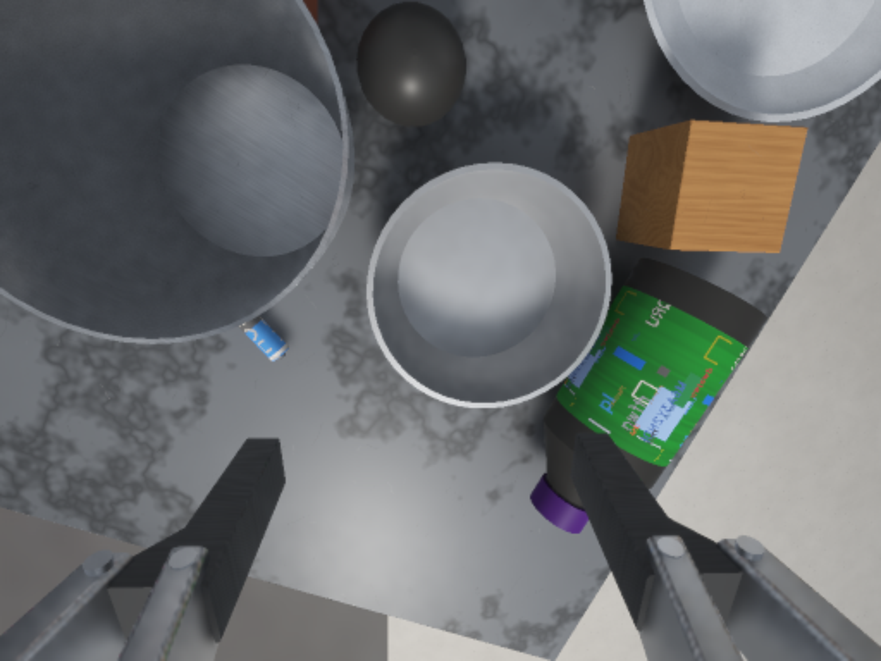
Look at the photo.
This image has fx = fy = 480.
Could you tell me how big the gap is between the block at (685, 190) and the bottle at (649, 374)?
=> ~0.2 in.
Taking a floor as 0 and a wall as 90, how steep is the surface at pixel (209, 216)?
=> ~0°.
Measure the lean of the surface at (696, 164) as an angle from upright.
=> ~90°.
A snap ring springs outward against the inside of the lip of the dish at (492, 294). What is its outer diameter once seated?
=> ~4.0 in.
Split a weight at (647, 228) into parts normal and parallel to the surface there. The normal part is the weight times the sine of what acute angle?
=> ~0°.
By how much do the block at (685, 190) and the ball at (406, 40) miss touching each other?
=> ~3.4 in.
